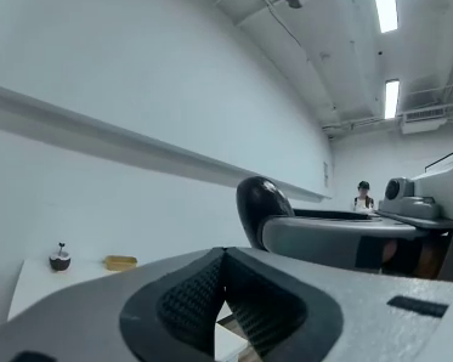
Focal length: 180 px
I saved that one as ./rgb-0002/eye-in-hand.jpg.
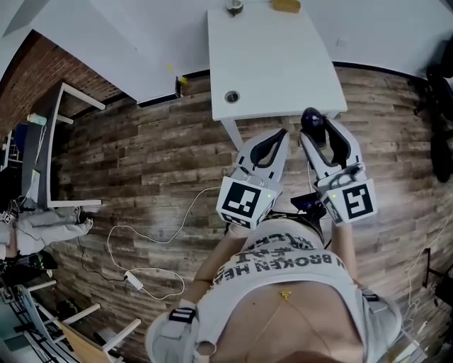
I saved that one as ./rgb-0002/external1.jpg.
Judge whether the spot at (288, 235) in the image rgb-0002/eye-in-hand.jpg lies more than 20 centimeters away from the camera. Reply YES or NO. NO.
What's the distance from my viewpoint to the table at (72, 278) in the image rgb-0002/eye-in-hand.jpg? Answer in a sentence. Seen from the camera, the table at (72, 278) in the image rgb-0002/eye-in-hand.jpg lies at a depth of 61.9 centimeters.
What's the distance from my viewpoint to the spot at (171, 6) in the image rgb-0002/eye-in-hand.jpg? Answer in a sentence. From where the picture was taken, the spot at (171, 6) in the image rgb-0002/eye-in-hand.jpg is about 104.6 centimeters away.
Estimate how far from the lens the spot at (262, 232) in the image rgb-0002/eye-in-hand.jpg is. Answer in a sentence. The spot at (262, 232) in the image rgb-0002/eye-in-hand.jpg has a depth from the camera of 12.4 centimeters.
